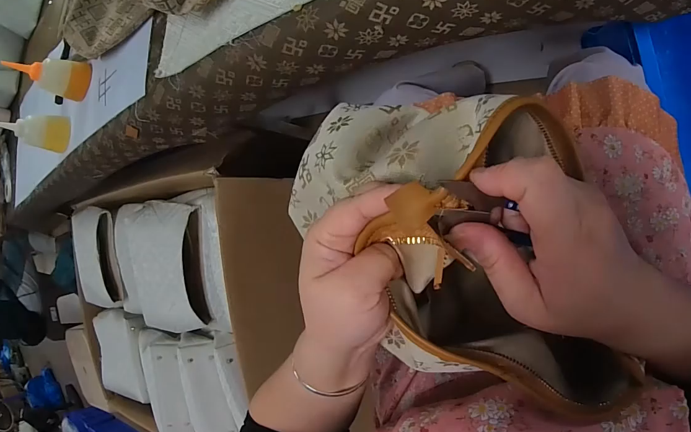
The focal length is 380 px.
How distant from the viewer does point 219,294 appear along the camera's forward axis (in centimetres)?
66.7

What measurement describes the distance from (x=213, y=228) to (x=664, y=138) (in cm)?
69.5

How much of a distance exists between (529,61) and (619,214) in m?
0.547

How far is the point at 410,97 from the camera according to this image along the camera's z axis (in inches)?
18.68

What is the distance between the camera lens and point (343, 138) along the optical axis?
26.9 cm

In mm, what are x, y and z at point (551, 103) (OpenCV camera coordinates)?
(247, -136, 399)

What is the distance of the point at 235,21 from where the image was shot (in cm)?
35.5

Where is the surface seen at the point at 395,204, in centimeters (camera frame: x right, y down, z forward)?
(2.2, -0.5, 16.7)

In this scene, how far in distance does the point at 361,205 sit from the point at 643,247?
30.4cm

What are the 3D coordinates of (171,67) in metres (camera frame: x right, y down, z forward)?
(-0.219, -0.170, 0.403)

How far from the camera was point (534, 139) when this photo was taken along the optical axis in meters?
0.226

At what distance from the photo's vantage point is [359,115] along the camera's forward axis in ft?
0.920

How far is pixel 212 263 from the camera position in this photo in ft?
2.216

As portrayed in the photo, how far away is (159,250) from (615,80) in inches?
30.89

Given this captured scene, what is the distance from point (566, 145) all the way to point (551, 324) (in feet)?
0.396

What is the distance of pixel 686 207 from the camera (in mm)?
289

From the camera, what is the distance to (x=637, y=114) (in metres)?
0.303
